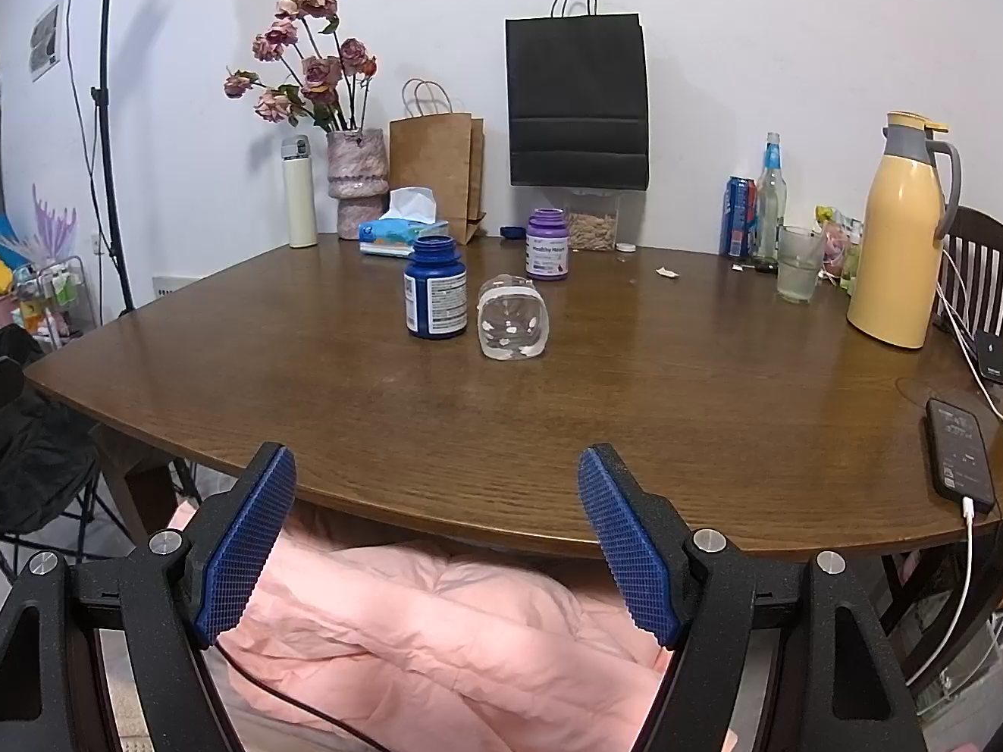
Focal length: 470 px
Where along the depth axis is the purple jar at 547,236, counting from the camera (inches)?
Approximately 25.3 in.

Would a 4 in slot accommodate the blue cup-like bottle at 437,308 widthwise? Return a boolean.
True

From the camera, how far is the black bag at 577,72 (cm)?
The depth is 70.9 cm.

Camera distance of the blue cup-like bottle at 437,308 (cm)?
About 46.6 cm.

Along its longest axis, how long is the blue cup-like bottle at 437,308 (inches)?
It's 4.1 in long.

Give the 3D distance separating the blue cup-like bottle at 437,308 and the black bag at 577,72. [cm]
About 54.8 cm apart.

